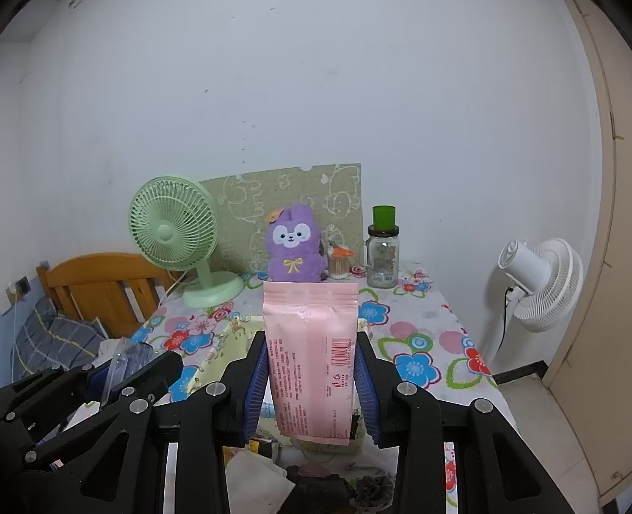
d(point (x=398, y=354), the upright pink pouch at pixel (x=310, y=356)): 33.8 cm
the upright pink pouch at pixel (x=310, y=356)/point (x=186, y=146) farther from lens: point (x=186, y=146)
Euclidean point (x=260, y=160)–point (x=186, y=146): 22.0 cm
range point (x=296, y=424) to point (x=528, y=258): 70.5 cm
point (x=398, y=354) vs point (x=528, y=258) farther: point (x=528, y=258)
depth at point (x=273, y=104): 56.8 cm
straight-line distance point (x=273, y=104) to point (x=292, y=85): 6.8 cm
